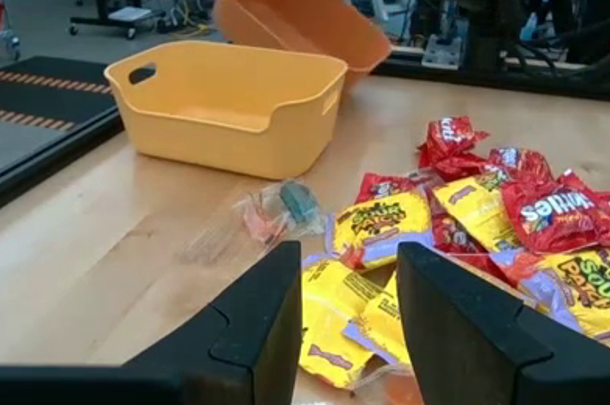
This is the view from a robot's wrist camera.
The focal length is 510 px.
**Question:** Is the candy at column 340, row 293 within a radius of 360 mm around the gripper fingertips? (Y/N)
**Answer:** Y

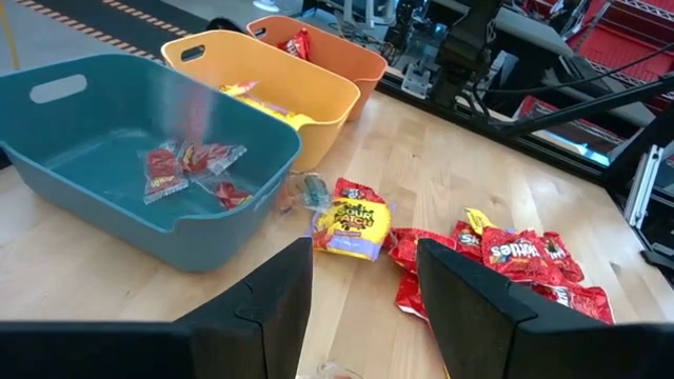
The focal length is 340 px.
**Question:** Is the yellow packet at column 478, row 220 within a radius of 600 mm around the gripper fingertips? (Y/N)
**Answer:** Y

